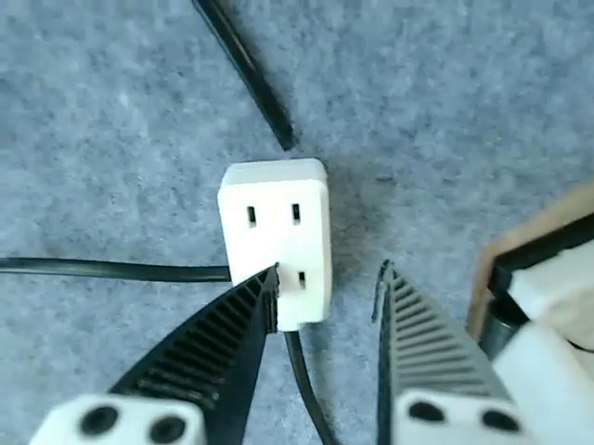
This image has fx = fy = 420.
Please report the distance between the lens and the spot at pixel x=342, y=114. Give it in mm.
Around 117 mm
Check whether the spot at pixel x=243, y=232 lies at a greater depth than the spot at pixel x=90, y=362.
No
How far away from the viewer does the white socket block at x=275, y=232 sit (mm)?
Around 120 mm
Which one is closer to the lens, the spot at pixel x=396, y=254 or the spot at pixel x=312, y=195, in this image?
The spot at pixel x=312, y=195
From the white socket block at x=275, y=232, how far is the spot at pixel x=243, y=232 (mm)?
Around 9 mm
